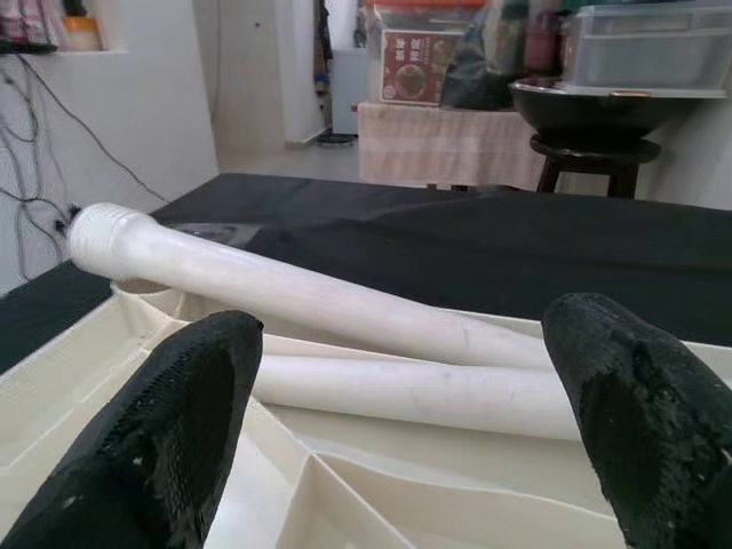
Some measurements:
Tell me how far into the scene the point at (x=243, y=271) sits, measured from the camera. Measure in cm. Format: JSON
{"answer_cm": 26.5}

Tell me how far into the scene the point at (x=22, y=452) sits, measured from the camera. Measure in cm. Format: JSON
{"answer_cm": 20.2}

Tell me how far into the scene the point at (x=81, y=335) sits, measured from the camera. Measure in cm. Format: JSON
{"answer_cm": 25.5}

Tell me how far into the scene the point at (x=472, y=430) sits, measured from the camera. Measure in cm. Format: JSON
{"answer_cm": 21.2}

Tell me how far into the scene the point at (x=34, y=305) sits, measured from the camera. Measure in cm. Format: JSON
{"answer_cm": 34.2}

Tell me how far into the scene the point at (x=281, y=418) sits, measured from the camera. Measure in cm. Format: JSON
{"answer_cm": 22.3}

